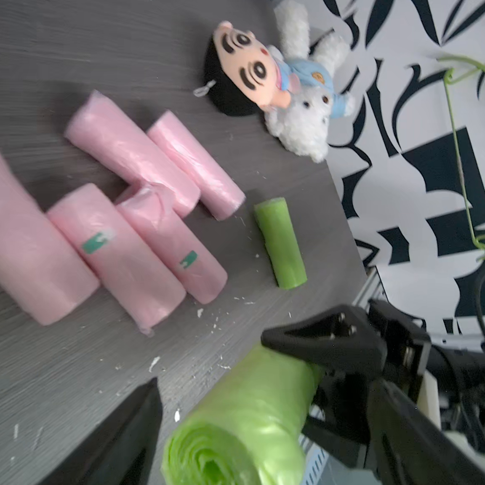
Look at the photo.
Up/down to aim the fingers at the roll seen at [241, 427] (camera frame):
down
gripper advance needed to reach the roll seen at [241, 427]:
0.01 m
